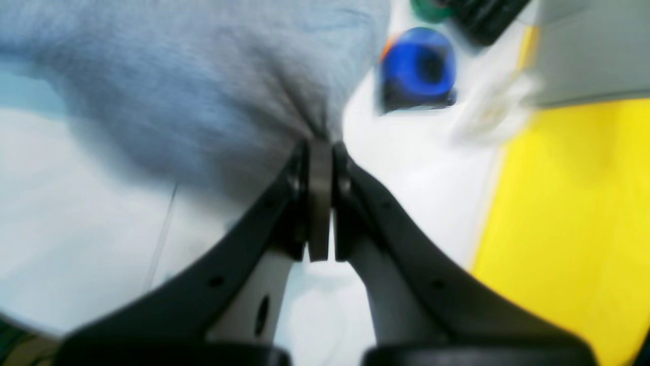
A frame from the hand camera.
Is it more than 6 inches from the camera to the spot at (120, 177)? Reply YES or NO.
YES.
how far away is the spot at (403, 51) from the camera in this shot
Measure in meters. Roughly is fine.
The spot at (403, 51) sits about 0.29 meters away.
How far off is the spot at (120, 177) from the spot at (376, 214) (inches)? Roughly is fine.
roughly 11 inches
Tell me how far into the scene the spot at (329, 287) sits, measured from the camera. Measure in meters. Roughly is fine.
It's 0.33 meters away.
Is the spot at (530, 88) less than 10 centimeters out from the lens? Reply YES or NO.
NO.
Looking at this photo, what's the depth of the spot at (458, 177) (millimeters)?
It's 367 millimeters away.
